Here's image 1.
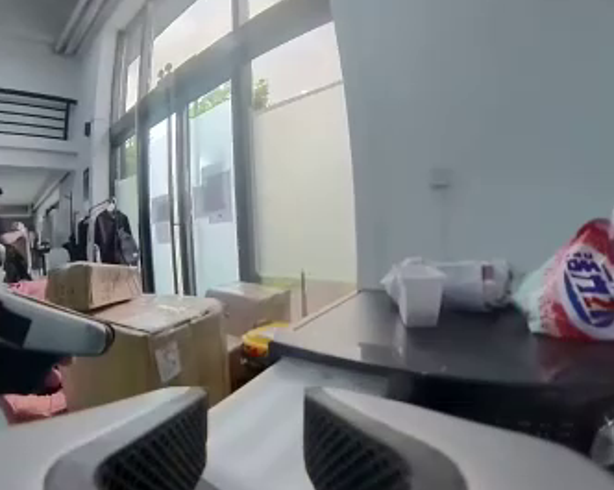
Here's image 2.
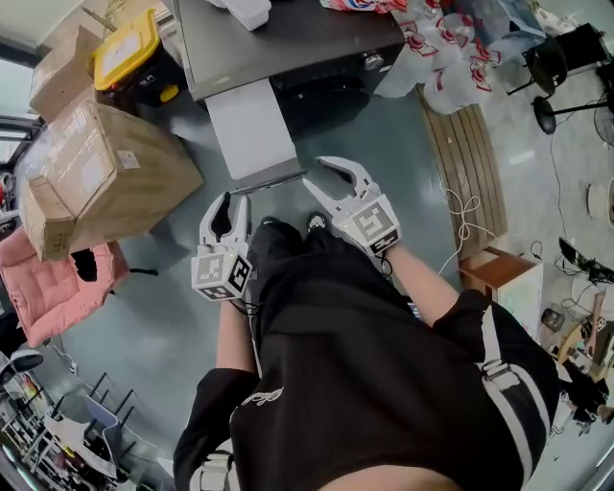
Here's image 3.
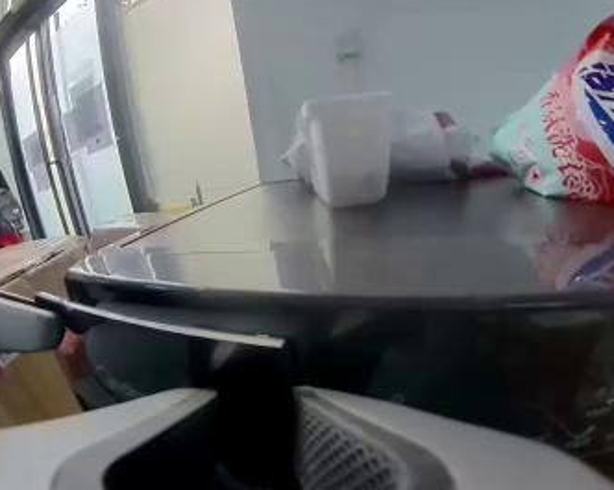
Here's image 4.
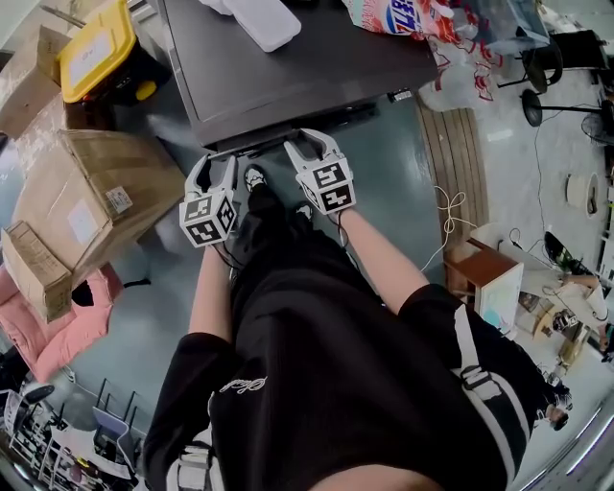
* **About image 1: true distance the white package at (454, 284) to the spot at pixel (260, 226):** 1.6 metres
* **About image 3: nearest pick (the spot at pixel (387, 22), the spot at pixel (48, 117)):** the spot at pixel (387, 22)
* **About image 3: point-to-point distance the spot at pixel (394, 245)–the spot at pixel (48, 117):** 2.6 metres
